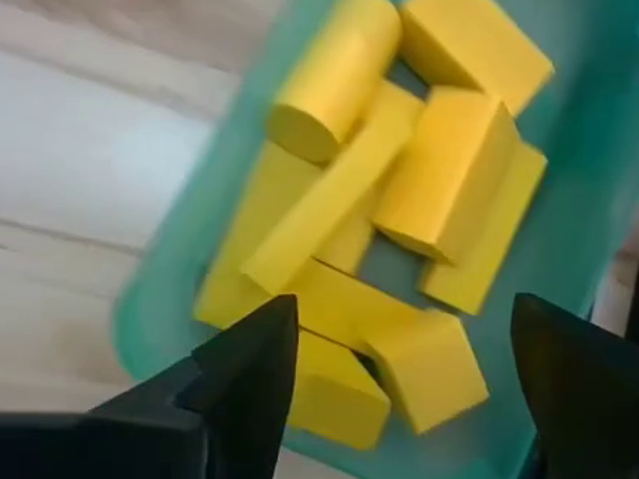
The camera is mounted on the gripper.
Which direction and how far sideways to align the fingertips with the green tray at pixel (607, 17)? 90 millimeters right
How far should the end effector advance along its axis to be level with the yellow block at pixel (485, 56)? 99 millimeters
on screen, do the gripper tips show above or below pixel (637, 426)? Above
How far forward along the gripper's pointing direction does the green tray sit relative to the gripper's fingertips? 114 millimeters
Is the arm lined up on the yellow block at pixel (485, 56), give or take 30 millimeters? No
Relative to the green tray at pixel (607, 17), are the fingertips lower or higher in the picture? Lower
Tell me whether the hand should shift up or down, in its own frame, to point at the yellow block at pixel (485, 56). Up
